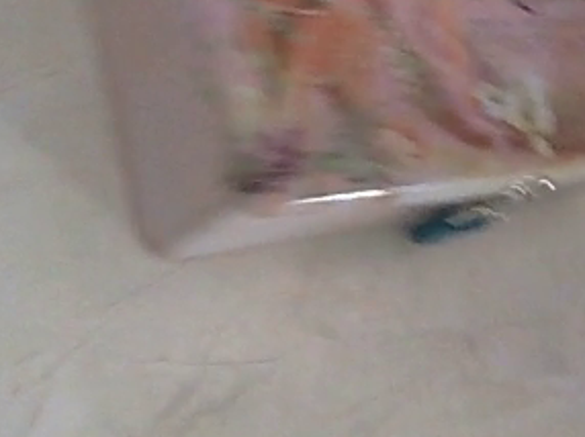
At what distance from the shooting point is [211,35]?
227mm

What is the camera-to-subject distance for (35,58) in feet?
0.960

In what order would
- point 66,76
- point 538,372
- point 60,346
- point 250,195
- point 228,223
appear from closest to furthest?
point 250,195, point 228,223, point 60,346, point 66,76, point 538,372

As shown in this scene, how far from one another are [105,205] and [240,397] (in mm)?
84

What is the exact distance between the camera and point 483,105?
0.903 ft

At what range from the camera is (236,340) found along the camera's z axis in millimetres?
301

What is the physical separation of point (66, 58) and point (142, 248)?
73 mm

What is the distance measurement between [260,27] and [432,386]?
6.99 inches

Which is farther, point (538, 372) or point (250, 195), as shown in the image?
point (538, 372)

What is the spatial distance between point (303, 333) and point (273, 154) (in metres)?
0.109

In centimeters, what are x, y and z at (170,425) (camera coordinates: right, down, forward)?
(-4.2, 7.2, 28.1)

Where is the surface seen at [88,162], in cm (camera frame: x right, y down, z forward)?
(-7.1, -1.9, 29.2)

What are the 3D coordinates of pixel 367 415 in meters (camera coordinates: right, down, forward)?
(0.030, 0.079, 0.319)

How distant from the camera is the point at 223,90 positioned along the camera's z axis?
22.4 centimetres

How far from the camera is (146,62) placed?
26.2 cm

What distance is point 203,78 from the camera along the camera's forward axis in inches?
8.97

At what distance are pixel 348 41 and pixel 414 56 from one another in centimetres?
2.6

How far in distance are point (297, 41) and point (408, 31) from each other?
1.79 inches

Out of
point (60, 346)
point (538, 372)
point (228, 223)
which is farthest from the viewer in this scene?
point (538, 372)

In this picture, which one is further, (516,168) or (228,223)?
(516,168)

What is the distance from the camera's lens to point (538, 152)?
0.928 ft

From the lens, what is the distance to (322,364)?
0.315m
